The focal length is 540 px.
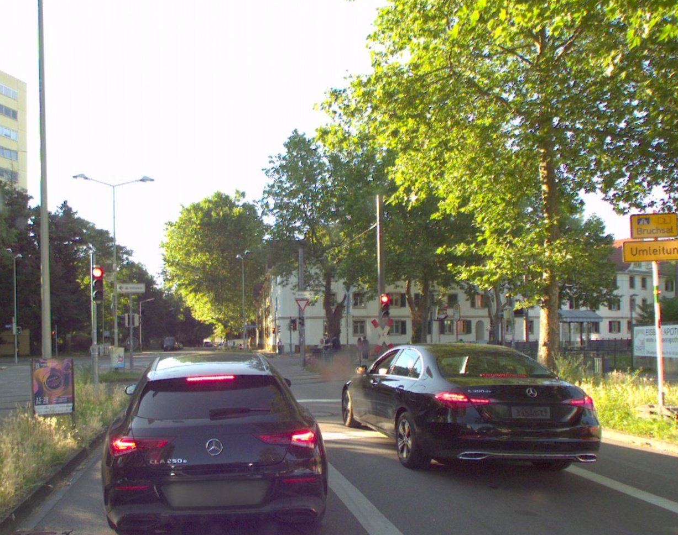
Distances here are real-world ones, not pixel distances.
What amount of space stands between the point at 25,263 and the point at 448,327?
46718 millimetres

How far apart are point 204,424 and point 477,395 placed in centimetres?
322

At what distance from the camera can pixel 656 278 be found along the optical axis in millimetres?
88047

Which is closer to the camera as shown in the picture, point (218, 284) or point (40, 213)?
point (40, 213)

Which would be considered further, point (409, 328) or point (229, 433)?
point (409, 328)

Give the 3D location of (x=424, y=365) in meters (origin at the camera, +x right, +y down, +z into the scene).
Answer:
(0.91, 1.13, 6.55)

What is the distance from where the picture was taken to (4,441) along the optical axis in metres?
5.66

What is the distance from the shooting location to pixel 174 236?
63.0 metres

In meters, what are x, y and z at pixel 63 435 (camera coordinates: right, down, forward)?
(-3.48, 2.07, 6.04)

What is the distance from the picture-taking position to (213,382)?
402 centimetres

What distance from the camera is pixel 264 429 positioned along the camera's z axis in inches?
147

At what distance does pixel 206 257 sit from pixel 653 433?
6037 centimetres

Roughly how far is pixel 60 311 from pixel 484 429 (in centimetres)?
5637

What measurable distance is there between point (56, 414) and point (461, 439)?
18.9 ft

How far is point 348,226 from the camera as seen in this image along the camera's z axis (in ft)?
125

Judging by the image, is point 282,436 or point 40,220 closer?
point 282,436

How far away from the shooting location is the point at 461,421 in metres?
5.66

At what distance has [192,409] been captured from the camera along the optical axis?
12.1ft

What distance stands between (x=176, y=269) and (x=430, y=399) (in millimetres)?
61892

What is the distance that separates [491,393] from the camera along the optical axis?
5.76 meters

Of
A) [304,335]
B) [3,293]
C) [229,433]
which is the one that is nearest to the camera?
[229,433]

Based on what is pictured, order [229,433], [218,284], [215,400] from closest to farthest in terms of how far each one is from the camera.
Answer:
[229,433]
[215,400]
[218,284]

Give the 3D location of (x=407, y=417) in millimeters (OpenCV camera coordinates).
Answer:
(731, 1724, 6463)
